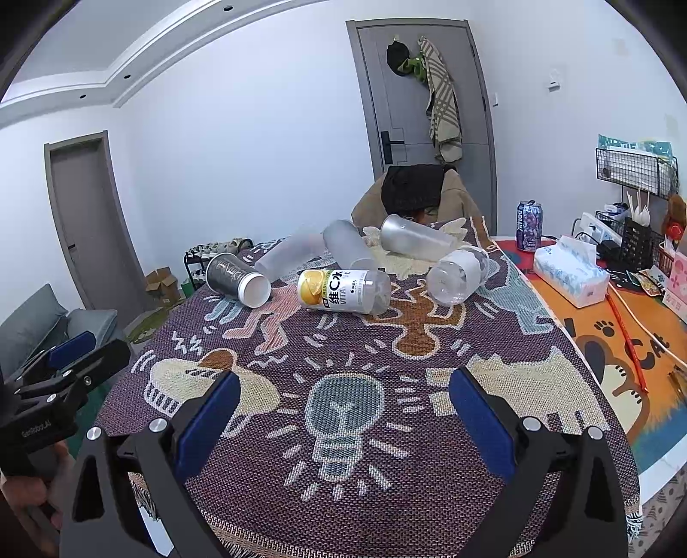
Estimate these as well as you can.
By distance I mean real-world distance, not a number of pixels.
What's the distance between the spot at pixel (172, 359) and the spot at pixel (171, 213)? The distance is about 2318 millimetres.
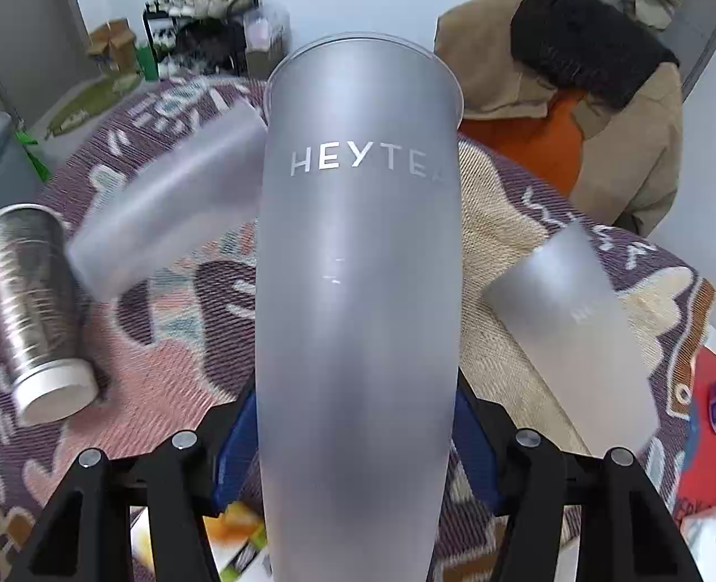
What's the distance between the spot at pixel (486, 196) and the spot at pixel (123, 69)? The distance is about 2584 millimetres.
